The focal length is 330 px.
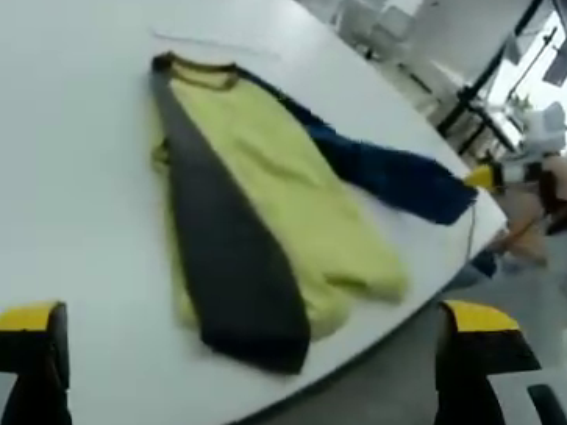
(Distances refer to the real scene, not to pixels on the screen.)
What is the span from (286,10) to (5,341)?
4.063 ft

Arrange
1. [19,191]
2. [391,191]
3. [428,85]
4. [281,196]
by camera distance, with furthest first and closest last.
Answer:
[428,85] → [391,191] → [281,196] → [19,191]

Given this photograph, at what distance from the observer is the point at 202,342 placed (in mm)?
242

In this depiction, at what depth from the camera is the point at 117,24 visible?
0.476 meters

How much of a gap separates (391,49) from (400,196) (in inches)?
136.28

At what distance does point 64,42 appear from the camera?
14.83 inches

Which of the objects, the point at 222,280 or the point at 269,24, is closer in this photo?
the point at 222,280

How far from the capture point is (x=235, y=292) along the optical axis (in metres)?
0.261

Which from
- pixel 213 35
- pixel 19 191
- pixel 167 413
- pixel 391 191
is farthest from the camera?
pixel 213 35

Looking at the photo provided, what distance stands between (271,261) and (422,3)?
18.453ft

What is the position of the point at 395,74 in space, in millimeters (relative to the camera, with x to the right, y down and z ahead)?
(1702, -1965, 4382)

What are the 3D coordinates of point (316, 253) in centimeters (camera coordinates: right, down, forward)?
(3.4, 4.3, 34.1)

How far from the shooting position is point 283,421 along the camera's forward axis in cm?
24.7

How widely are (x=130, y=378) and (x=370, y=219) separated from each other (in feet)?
1.164

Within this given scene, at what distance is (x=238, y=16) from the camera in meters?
0.758

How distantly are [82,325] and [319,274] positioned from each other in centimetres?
21.4

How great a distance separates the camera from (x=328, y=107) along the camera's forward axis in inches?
24.33

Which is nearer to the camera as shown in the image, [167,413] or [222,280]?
[167,413]

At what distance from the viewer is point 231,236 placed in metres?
0.294

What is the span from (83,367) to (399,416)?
0.296m

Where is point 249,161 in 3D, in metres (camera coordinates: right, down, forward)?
(-0.041, -0.061, 0.393)

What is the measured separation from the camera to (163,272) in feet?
0.863

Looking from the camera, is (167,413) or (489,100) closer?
(167,413)
